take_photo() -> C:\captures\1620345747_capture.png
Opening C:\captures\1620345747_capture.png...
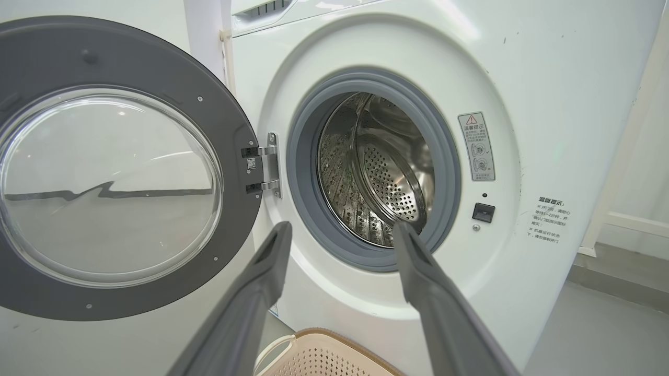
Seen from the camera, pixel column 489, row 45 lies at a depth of 25.7 cm.
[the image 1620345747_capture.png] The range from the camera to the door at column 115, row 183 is 39.2 cm.
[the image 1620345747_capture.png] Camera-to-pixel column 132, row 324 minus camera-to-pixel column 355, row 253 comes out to 24.3 cm.
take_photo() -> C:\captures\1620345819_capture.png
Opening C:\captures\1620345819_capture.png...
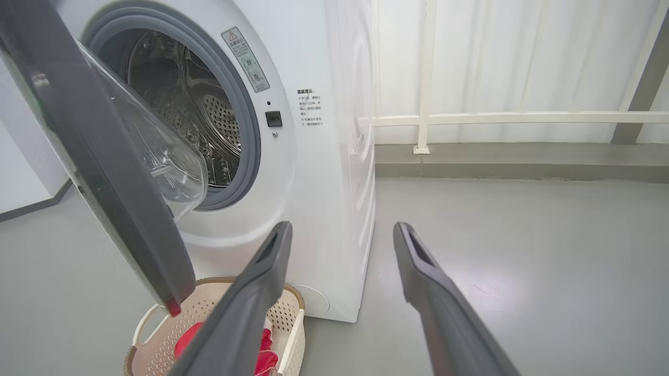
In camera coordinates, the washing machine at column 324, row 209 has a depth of 42.9 cm.
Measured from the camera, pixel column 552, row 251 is 73.3 cm away.
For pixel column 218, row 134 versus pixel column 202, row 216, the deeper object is pixel column 218, row 134.
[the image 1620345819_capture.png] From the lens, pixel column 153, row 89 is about 65.5 cm away.
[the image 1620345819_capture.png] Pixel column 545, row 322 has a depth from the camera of 55.7 cm.
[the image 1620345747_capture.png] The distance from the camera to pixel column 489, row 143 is 29.9 cm.
